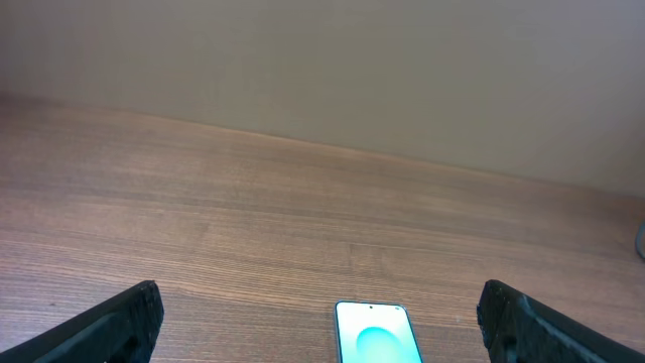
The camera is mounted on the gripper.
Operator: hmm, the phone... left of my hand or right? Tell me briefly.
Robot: Right, no doubt.
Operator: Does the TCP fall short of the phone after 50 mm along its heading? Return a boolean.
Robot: True
